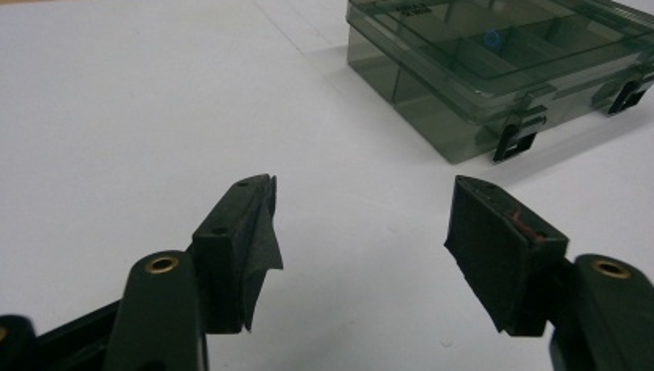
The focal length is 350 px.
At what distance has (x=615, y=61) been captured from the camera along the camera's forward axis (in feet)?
0.662

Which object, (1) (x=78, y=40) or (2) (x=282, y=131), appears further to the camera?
(1) (x=78, y=40)

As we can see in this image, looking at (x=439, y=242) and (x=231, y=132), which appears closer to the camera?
(x=439, y=242)

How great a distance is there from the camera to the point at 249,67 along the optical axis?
10.12 inches

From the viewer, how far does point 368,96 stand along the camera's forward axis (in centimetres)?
24.4

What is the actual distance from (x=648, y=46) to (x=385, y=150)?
180 mm

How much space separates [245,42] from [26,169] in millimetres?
176

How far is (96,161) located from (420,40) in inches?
7.63

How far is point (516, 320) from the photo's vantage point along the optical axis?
0.072 meters

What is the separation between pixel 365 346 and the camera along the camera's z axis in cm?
13.0

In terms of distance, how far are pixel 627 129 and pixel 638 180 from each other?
5.6 cm

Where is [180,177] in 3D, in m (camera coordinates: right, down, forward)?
(-0.076, -0.004, 0.180)

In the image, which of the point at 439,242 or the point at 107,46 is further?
the point at 107,46

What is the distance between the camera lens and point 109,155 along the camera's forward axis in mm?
186

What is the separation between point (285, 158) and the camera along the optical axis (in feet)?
0.643

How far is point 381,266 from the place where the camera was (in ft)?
0.504

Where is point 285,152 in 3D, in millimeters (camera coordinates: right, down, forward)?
(-24, -19, 199)
